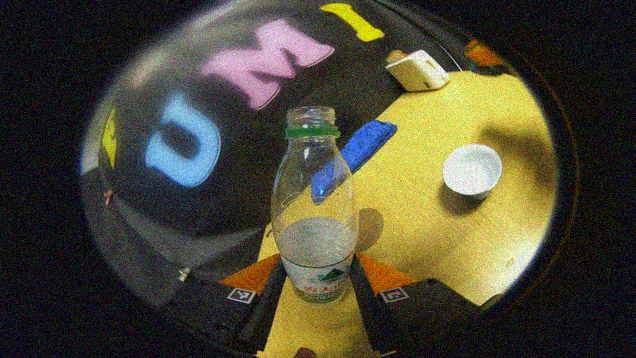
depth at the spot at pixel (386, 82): 41 cm.
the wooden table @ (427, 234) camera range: 16 cm.
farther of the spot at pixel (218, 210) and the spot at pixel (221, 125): The spot at pixel (218, 210).
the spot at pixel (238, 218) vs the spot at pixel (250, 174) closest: The spot at pixel (250, 174).
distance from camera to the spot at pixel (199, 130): 36 cm.
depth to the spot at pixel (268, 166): 49 cm.
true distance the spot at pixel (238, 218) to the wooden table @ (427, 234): 62 cm.
